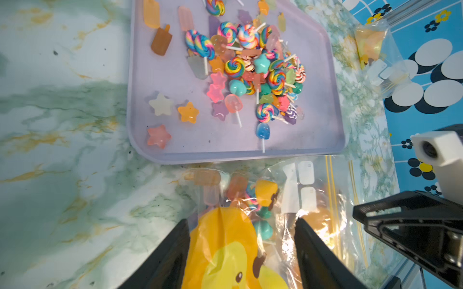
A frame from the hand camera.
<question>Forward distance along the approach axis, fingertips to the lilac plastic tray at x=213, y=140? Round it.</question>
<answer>~0.11 m</answer>
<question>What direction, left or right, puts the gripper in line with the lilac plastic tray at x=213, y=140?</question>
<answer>Left</answer>
